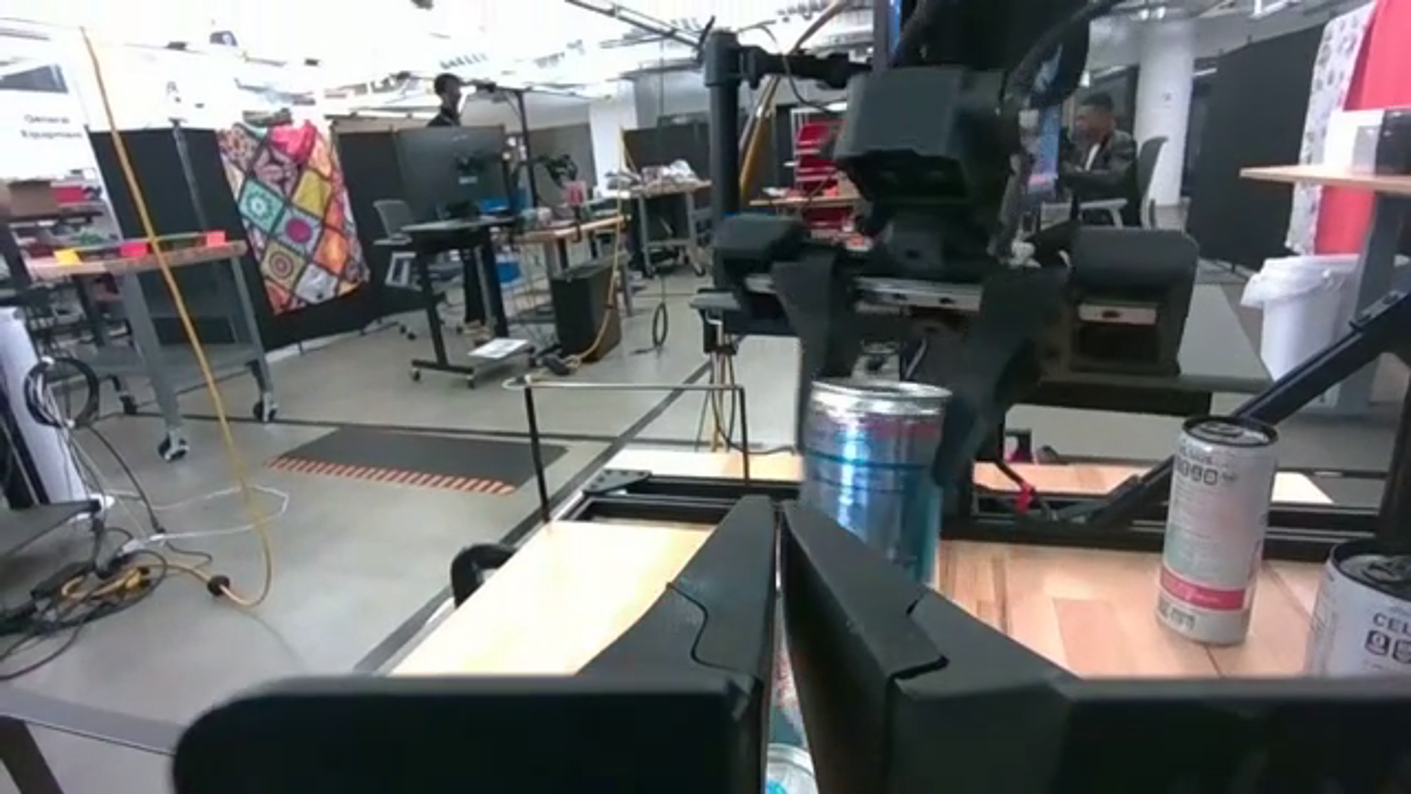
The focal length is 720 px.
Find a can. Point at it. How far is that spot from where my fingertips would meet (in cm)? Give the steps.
Where the fingertips would meet: at (778, 528), depth ≈ 11.0 cm
Can: at (1226, 448), depth ≈ 46.0 cm
Forward = object depth - fingertip depth = 46.0 - 11.0 = 35.0 cm
Right of the fingertips ≈ 32.5 cm
Down from the fingertips ≈ 1.0 cm
Total distance = sqrt(forward^2 + right^2 + down^2) = sqrt(35.0^2 + 32.5^2 + 1.0^2) = 47.8 cm
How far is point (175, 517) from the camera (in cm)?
287.2
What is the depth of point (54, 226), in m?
4.502
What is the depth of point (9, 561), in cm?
259.6
